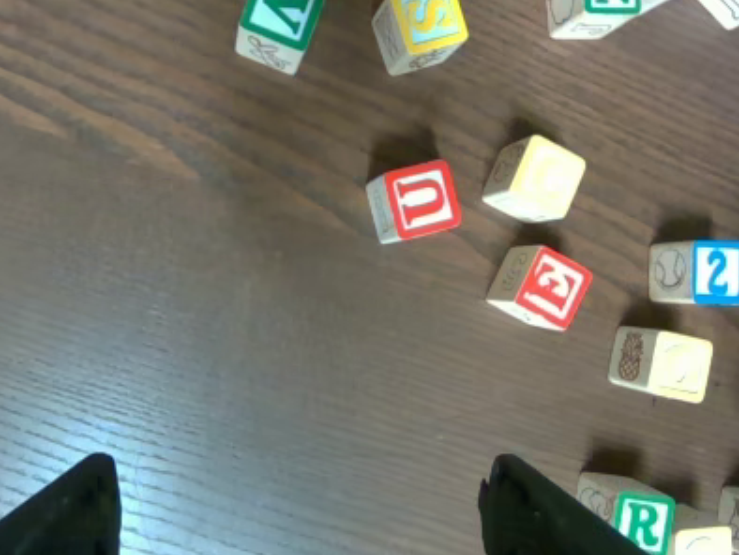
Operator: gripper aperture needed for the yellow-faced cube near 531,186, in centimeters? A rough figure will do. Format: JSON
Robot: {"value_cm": 4}
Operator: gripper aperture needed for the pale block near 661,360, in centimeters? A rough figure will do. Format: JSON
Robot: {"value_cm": 3}
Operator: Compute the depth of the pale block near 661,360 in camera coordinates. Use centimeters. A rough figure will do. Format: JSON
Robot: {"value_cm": 28}
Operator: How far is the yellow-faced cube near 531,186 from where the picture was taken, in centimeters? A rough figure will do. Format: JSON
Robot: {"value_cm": 27}
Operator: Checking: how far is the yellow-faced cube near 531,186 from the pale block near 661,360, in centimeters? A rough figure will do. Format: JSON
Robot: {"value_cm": 10}
